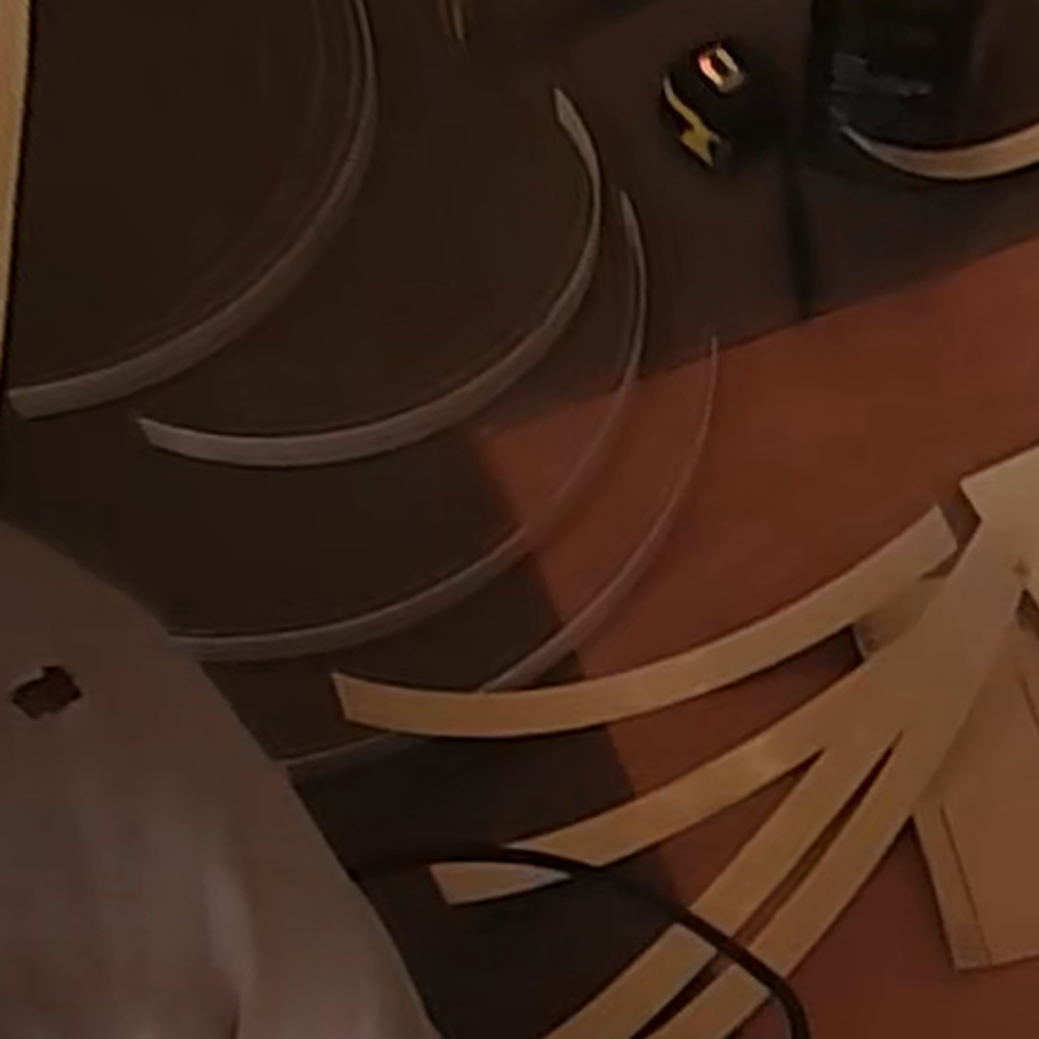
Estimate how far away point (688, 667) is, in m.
0.67
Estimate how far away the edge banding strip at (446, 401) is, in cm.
81.1
